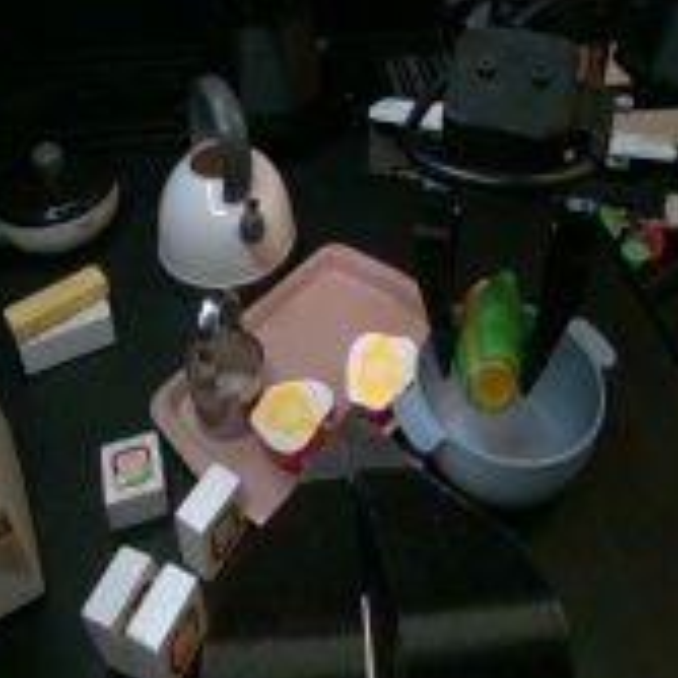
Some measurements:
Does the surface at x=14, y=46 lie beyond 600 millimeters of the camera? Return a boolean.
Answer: True
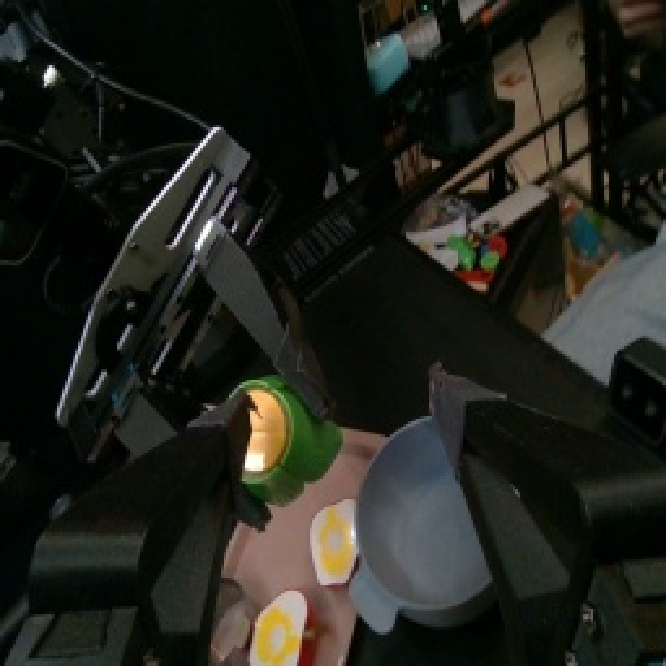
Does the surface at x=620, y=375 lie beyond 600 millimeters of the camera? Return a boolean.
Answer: False
